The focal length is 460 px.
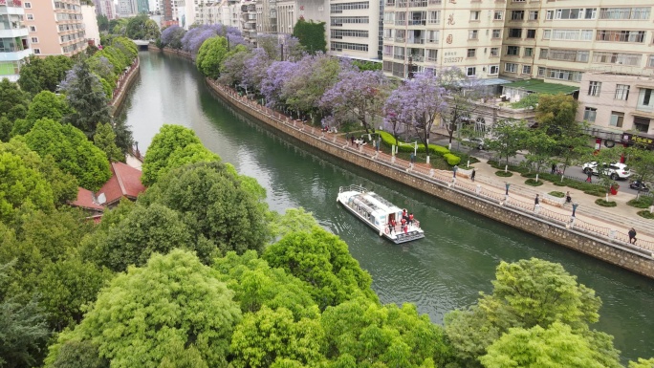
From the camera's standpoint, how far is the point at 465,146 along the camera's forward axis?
152ft

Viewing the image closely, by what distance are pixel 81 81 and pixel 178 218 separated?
29.3m

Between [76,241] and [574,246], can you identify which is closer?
[76,241]

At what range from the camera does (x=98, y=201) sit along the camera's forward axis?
33.9 m

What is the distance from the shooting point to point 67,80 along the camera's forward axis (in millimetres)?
51938

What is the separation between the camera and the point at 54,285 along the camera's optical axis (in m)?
17.2

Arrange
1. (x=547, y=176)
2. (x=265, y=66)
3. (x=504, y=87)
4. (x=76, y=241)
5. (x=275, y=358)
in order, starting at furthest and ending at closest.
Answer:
(x=265, y=66), (x=504, y=87), (x=547, y=176), (x=76, y=241), (x=275, y=358)

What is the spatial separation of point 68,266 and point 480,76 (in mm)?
48124

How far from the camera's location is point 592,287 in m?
27.1

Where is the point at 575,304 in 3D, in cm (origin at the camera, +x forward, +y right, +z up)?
(1488, 800, -389)

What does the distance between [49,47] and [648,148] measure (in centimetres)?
7997

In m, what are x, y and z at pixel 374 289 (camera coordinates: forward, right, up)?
(27.03, 2.77, -6.16)

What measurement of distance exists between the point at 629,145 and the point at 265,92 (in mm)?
42156

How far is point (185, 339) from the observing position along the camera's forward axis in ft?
43.7

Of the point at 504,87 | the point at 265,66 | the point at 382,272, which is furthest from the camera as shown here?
the point at 265,66

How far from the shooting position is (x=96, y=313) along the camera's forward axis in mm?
13805

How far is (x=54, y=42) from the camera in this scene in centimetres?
7231

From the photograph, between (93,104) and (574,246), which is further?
(93,104)

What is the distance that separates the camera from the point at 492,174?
39.2m

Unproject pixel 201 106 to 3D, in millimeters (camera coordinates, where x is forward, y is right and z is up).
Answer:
(77438, -21110, 13003)

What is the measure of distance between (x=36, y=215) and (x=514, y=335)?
2136 cm

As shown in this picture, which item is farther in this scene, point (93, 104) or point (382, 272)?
point (93, 104)

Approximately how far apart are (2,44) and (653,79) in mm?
65735
